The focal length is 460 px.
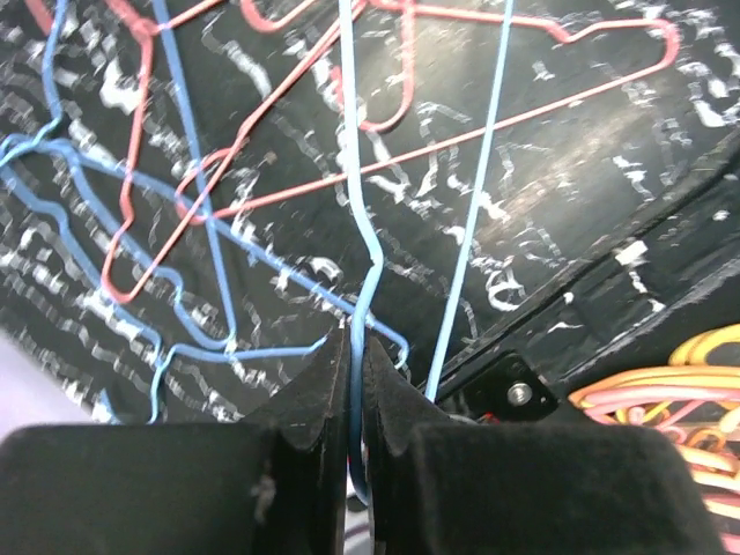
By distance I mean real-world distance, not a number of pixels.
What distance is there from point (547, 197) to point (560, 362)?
0.15 metres

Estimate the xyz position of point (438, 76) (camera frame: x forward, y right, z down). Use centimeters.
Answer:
(34.2, 5.9, -15.4)

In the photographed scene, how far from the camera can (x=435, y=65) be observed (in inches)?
13.39

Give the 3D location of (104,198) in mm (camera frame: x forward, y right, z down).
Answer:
(390, -223, -71)

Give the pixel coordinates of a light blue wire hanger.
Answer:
(374, 249)

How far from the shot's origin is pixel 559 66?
333 mm

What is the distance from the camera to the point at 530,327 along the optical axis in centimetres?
39.2

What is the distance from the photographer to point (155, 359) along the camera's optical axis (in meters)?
0.43

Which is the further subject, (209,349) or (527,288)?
(209,349)

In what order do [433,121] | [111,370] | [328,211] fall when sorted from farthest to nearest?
[111,370] → [328,211] → [433,121]

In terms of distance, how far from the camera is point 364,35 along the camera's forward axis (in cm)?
33.9

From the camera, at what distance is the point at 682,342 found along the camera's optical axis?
0.38 m

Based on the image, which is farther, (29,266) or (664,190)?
(29,266)

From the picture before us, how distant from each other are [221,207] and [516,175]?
0.24 metres

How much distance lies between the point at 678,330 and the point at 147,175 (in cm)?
46.4

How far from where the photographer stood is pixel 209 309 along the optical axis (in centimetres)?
40.9

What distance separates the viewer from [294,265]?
1.282ft

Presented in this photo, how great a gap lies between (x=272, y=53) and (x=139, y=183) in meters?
0.16
